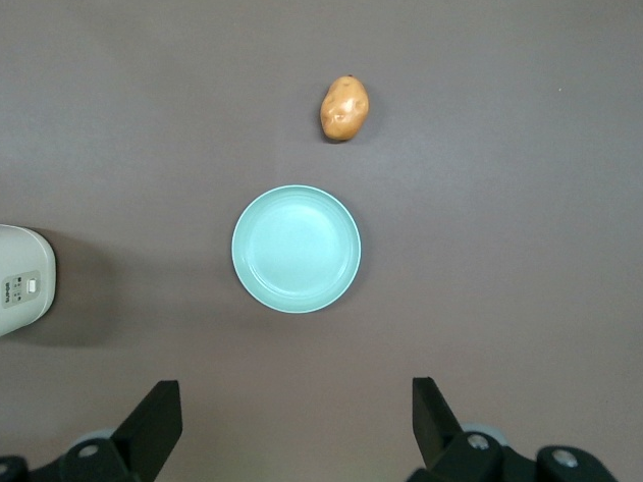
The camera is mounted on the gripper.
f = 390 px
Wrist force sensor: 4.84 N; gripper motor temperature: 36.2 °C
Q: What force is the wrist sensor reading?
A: 4.84 N
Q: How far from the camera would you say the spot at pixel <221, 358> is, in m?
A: 0.648 m
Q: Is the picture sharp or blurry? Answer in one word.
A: Sharp
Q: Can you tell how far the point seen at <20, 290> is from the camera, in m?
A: 0.549 m
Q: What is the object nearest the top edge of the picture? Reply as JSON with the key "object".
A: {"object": "potato"}
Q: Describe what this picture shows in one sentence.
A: A potato and a light turquoise plate sit on a plain grey surface, with part of a white device at the left edge and black gripper fingers at the bottom.
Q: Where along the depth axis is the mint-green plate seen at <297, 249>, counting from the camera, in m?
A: 0.619 m
